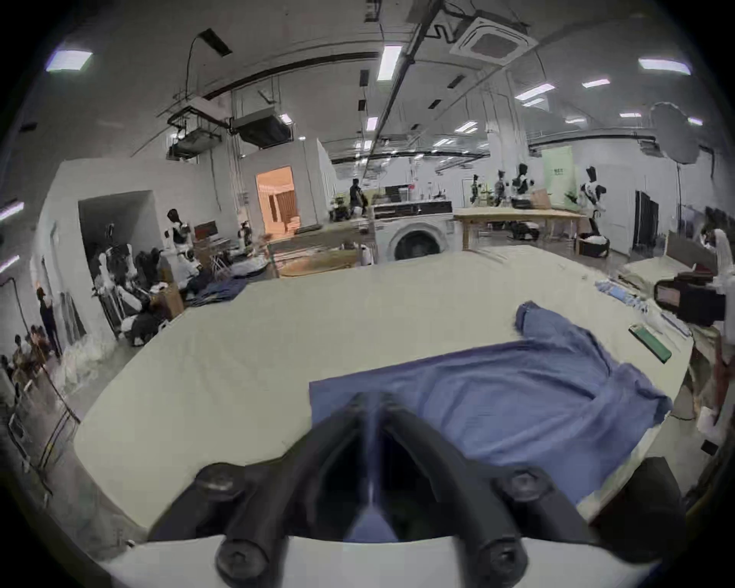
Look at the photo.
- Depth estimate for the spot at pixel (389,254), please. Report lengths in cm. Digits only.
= 151.9
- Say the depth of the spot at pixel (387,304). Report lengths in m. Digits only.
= 0.649
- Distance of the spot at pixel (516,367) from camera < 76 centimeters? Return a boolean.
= True
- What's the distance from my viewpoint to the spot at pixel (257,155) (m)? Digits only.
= 4.970
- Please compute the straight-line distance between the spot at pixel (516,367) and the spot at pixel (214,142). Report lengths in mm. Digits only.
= 6693
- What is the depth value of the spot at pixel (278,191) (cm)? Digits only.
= 559.7
